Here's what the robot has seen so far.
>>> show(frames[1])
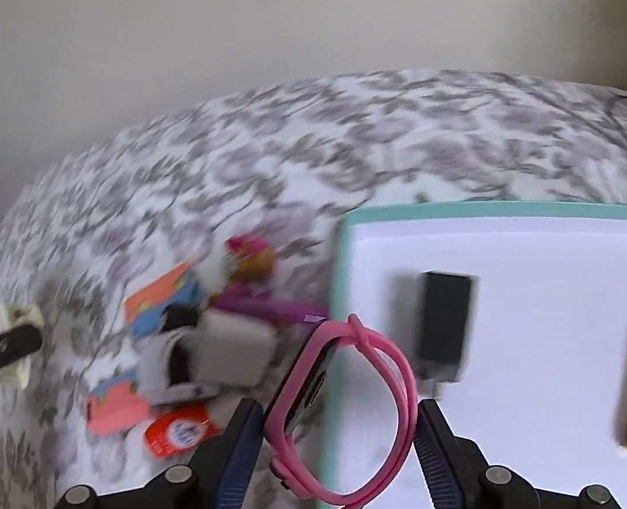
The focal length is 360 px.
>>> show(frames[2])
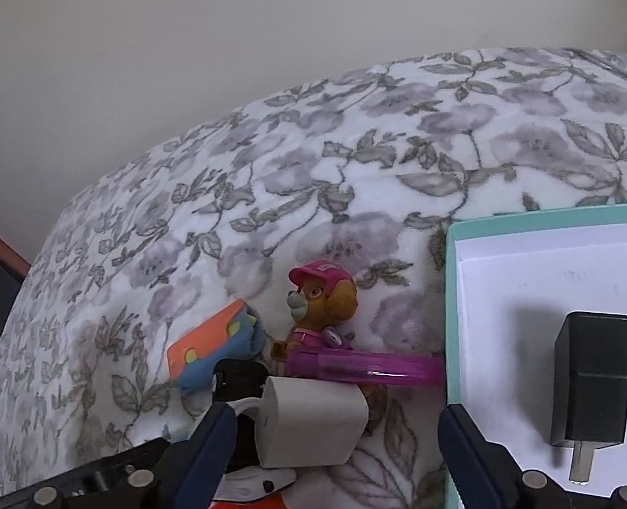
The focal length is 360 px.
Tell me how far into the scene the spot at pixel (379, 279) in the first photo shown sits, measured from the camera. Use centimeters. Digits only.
24.0
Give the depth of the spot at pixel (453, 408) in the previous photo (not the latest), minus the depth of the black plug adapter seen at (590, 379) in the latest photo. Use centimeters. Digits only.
8.0
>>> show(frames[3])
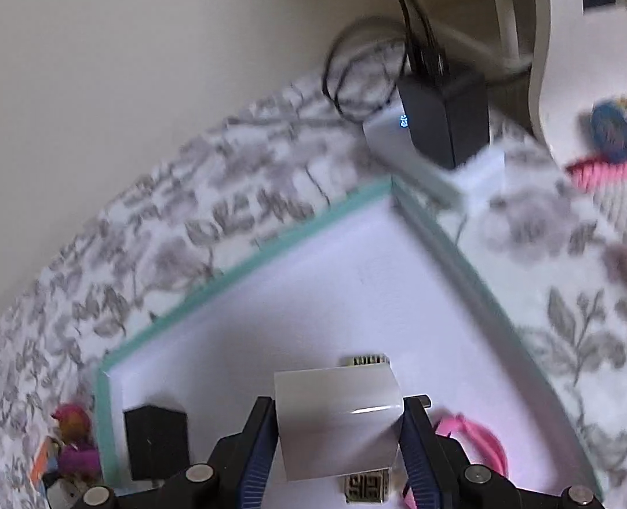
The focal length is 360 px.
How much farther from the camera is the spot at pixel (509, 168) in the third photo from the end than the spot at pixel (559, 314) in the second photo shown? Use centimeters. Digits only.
12.8
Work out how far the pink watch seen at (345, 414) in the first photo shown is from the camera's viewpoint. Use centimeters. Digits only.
19.0
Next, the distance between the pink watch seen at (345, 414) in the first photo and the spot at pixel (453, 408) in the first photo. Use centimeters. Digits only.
6.3
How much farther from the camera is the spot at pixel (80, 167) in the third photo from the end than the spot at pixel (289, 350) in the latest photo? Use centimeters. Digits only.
34.0
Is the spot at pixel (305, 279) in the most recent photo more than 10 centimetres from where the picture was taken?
yes
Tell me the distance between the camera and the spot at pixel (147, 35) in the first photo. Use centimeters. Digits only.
46.2
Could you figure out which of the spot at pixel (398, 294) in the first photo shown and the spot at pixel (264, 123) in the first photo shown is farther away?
spot at pixel (264, 123) in the first photo shown
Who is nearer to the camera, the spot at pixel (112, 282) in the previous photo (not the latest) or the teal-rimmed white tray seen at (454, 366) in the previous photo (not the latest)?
teal-rimmed white tray seen at (454, 366) in the previous photo (not the latest)
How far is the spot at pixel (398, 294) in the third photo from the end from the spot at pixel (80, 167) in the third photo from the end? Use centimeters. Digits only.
63.8
